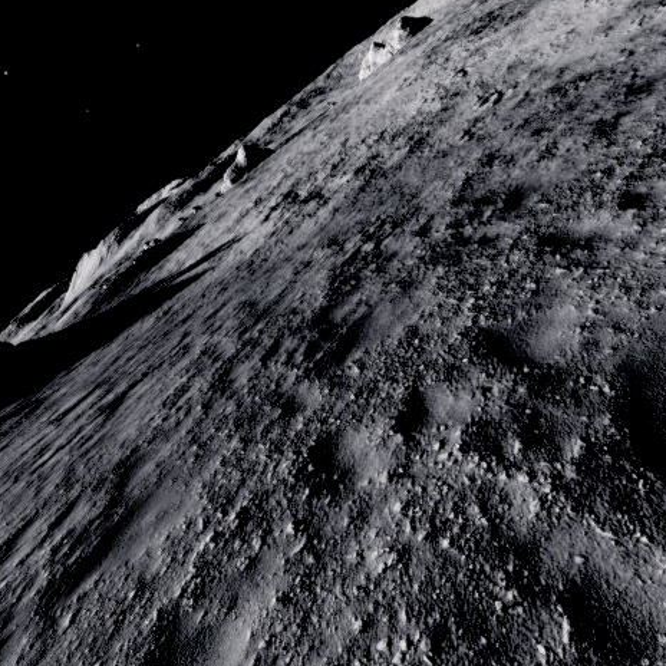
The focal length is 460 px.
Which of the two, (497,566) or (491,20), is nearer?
(497,566)

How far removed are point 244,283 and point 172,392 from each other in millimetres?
6775

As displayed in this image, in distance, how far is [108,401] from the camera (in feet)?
38.2

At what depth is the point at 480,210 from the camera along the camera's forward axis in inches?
348

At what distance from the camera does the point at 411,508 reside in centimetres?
385

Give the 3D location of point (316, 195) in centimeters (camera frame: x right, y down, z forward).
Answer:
(-95, -732, 2359)

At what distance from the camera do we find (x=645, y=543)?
2.85 metres

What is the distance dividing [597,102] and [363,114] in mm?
33987

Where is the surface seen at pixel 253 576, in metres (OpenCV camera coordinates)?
(-0.70, 2.02, 4.08)

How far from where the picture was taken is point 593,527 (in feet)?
10.0

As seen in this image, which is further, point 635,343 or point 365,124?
point 365,124

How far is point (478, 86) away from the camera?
19.9 metres

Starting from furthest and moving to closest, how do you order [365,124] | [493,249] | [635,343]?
[365,124] > [493,249] > [635,343]

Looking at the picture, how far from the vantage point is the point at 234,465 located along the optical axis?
574 centimetres

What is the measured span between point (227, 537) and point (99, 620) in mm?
1471

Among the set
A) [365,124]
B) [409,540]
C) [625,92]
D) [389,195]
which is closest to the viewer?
[409,540]

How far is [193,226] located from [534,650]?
226ft

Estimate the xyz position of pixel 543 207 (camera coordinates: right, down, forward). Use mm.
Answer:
(3252, -2019, 7413)

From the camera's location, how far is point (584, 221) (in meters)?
6.34

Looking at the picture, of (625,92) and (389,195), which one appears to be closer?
(625,92)

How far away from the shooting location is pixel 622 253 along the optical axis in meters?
5.29

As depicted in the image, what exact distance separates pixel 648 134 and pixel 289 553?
8073 mm

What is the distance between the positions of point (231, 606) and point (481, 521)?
2112 mm
